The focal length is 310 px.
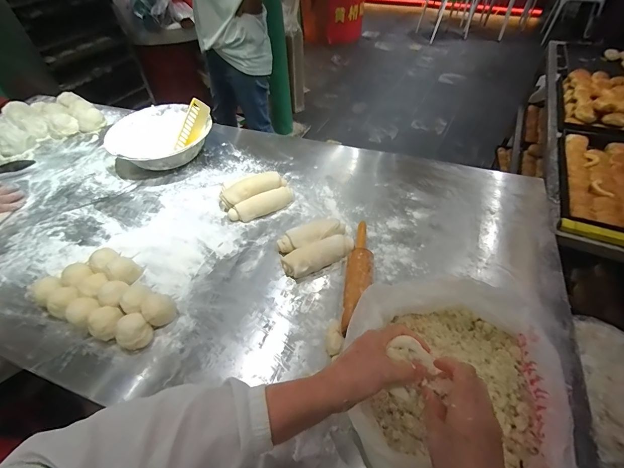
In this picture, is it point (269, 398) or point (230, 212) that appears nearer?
point (269, 398)

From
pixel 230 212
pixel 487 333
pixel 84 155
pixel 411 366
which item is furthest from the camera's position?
pixel 84 155

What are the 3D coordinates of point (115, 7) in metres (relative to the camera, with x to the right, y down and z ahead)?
(-0.980, -1.128, 1.550)

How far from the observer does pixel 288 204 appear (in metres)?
0.757

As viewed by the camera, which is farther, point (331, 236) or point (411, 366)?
point (331, 236)

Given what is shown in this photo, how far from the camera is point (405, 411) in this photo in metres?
0.432

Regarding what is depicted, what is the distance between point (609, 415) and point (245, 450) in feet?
2.243

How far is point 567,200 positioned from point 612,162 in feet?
0.804

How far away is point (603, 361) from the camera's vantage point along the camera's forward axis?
2.028 feet

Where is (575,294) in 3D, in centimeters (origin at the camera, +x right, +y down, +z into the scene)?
(80.4, 18.3, 94.7)

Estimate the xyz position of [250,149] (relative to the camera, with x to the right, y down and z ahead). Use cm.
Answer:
(-18.3, -25.3, 92.8)

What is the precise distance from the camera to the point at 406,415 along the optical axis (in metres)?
0.423

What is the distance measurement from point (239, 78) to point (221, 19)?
227 millimetres

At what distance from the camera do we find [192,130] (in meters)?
0.820

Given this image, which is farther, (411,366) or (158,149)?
(158,149)

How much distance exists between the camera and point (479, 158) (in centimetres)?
213.0

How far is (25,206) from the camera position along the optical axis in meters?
0.787

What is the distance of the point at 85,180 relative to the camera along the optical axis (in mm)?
850

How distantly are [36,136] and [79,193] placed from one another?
351 mm

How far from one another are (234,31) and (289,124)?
1.158 meters

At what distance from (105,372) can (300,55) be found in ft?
8.131

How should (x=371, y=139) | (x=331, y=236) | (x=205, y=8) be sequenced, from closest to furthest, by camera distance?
(x=331, y=236) < (x=205, y=8) < (x=371, y=139)

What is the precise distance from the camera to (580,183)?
0.799 meters
